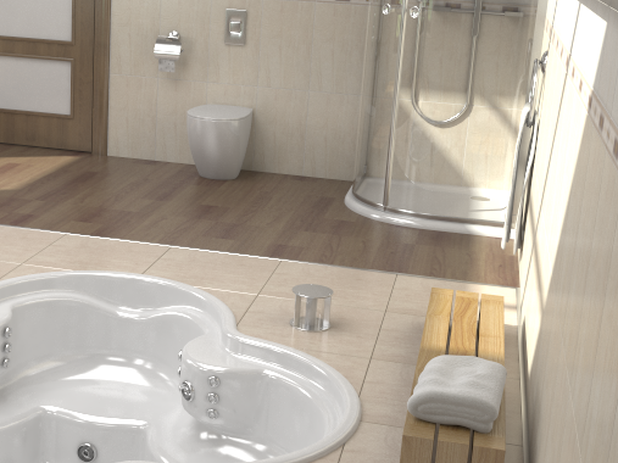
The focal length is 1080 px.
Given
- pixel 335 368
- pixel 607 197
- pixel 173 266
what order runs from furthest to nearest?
pixel 173 266 > pixel 335 368 > pixel 607 197

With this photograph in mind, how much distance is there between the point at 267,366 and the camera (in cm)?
368

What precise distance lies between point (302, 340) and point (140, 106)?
3019 millimetres

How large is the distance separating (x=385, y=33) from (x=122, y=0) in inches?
69.9

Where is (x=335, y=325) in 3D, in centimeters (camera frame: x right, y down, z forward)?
(10, 35, 398)

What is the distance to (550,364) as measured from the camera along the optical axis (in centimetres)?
279

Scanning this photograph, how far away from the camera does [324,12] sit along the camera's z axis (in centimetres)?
611

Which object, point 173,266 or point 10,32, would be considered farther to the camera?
point 10,32

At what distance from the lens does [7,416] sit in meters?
3.91

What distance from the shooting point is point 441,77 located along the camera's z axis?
5231mm

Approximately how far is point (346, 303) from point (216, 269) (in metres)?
0.62

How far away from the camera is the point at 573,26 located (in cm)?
334

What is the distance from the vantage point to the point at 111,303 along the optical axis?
4.31 m

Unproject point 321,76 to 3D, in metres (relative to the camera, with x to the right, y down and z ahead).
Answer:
(0.07, -0.89, 6.20)

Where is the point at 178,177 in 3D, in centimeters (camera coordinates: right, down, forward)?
(-74, -31, 611)

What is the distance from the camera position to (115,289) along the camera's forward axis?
14.1 feet

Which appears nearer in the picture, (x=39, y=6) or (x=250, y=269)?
(x=250, y=269)

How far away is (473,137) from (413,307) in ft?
4.37

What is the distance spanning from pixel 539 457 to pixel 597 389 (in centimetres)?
99

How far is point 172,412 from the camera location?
13.3 feet

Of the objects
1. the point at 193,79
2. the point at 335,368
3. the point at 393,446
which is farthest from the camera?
the point at 193,79

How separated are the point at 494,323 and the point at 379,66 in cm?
206

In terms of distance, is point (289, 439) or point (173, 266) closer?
point (289, 439)
